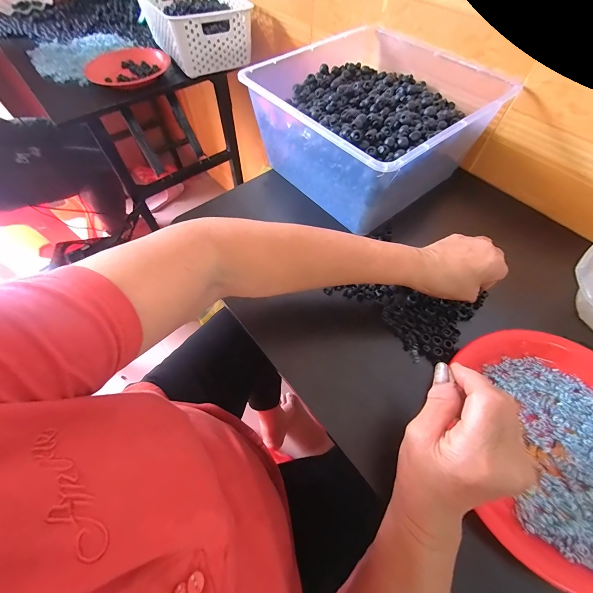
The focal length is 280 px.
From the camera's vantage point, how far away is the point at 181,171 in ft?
2.970

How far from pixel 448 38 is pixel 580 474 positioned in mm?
607

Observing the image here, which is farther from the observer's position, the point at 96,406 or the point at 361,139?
the point at 361,139

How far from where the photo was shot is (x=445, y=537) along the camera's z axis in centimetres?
21.2

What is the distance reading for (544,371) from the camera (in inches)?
12.91

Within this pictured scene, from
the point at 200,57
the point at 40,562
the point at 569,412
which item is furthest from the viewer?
the point at 200,57

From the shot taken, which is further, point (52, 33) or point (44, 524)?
point (52, 33)

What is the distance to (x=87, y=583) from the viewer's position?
139mm

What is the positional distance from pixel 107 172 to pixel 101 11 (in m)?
0.485

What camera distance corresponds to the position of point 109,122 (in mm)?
1104

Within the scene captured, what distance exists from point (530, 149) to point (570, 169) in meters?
0.064

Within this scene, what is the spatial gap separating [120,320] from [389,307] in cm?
30.5

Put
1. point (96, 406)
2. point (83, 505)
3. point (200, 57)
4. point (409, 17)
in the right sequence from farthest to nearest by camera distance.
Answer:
point (200, 57)
point (409, 17)
point (96, 406)
point (83, 505)

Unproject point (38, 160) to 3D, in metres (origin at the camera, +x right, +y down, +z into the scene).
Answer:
(-0.820, -0.431, 0.895)

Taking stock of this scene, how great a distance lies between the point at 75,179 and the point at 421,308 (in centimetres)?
121.3

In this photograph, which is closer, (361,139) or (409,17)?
(361,139)

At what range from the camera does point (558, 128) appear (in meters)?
0.401

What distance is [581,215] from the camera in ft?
1.445

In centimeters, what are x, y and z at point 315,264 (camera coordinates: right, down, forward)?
(2.0, -3.3, 29.4)

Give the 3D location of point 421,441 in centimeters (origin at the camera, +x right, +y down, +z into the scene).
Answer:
(9.3, 10.8, 21.0)

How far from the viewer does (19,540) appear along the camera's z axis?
0.126 meters

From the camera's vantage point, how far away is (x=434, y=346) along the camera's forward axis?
13.58 inches

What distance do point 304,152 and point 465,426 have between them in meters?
0.391
